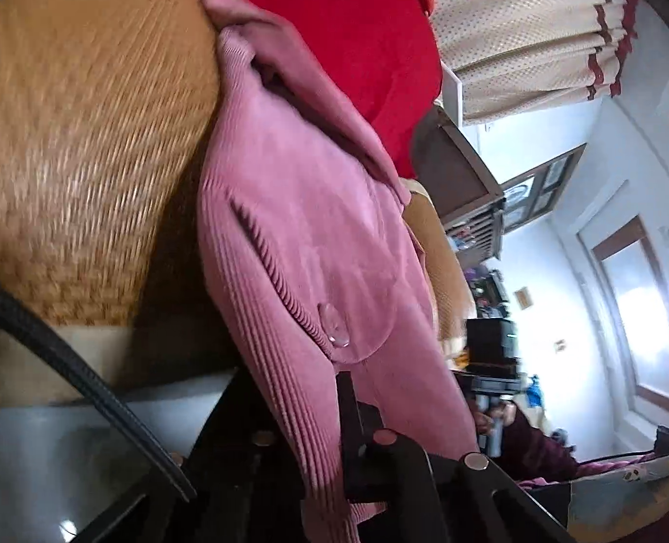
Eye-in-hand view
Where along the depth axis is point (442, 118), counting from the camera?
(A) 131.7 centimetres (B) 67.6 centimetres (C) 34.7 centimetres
(A) 131.7 centimetres
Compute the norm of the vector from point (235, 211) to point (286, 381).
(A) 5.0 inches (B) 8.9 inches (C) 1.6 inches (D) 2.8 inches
(D) 2.8 inches
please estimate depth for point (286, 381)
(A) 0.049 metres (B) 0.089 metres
(B) 0.089 metres
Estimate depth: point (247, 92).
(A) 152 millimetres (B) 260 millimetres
(A) 152 millimetres
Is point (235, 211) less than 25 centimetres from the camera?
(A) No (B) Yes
(B) Yes
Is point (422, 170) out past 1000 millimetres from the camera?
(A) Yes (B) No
(A) Yes
